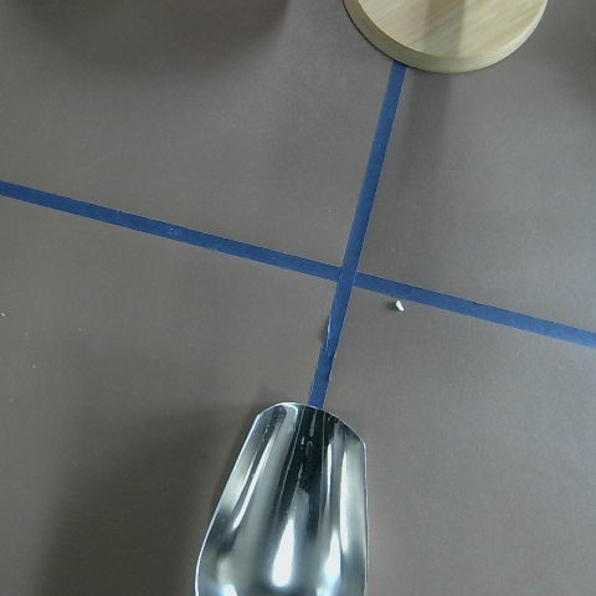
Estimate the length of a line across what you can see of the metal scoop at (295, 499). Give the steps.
Actual size ~ 9.0 cm
Edge pixels: (220, 499), (365, 499)
Size in the image = 365 - 220 = 145 px
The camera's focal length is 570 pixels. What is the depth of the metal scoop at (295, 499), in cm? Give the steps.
Distance from the camera = focal length * actual size / size in the image = 570 * 9.0 / 145 = 35.4 cm
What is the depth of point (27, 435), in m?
0.370
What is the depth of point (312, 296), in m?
0.384
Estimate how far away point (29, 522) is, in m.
0.363
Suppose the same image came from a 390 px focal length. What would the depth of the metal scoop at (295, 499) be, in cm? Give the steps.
Distance from the camera = focal length * actual size / size in the image = 390 * 9.0 / 145 = 24.2 cm
